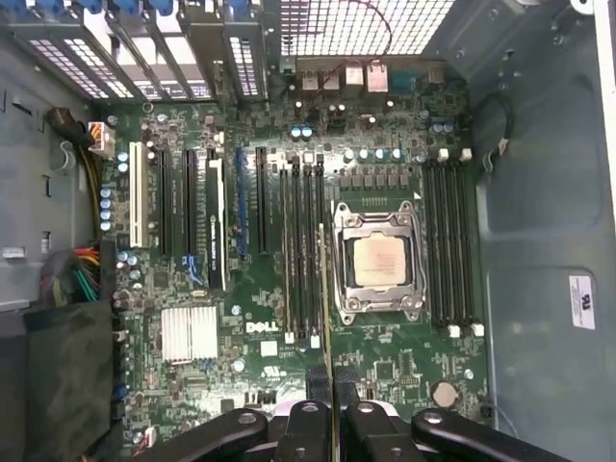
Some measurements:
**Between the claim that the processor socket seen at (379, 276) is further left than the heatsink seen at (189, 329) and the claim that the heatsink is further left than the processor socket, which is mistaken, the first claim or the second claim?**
the first claim

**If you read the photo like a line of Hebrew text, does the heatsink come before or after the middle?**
after

